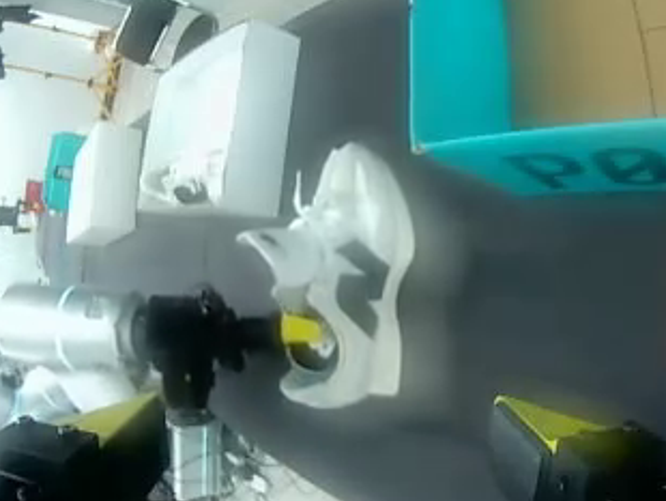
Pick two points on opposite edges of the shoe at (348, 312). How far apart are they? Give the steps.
Actual size: about 22.5 cm
Edge pixels: (315, 193), (372, 394)
Size in pixels = sqrt((372 - 315)^2 + (394 - 193)^2) = 209 px
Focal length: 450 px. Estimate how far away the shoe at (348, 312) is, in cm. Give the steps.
Distance = focal length * actual size / size in pixels = 450 * 22.5 / 209 = 48.4 cm
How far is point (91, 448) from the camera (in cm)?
7.8
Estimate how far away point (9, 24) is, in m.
3.35
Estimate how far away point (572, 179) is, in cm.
30.3
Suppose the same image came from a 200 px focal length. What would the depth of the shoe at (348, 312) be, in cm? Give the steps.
Distance = focal length * actual size / size in pixels = 200 * 22.5 / 209 = 21.5 cm
